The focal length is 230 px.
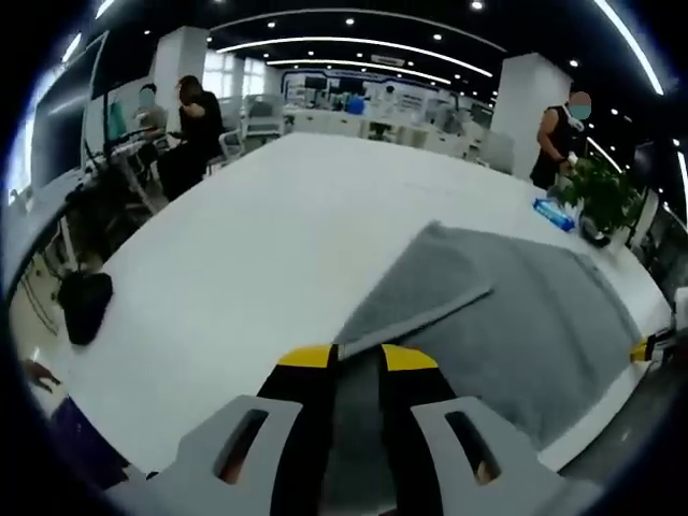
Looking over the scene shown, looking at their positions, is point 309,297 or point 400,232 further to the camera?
point 400,232

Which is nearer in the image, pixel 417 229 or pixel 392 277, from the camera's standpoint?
pixel 392 277

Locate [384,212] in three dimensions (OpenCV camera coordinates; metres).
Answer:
(0.053, -0.065, 0.381)

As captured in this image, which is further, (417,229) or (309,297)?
(417,229)

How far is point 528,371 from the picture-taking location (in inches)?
6.09

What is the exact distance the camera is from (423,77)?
4506mm

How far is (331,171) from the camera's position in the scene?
0.530 metres

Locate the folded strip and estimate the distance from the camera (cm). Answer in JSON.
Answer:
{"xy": [425, 285], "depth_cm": 23.5}

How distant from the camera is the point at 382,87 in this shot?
181.13 inches

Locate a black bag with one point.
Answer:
(86,307)

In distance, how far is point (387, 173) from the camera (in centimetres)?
57.1

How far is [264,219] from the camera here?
1.046ft

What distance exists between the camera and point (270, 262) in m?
0.248

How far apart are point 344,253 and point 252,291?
0.119 m

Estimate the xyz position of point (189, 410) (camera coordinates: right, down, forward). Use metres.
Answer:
(-0.121, 0.118, 0.104)

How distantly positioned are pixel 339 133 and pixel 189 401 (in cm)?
259.2

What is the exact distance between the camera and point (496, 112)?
9.332 ft

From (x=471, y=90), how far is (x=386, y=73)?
90.90 inches

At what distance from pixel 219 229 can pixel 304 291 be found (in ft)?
0.567
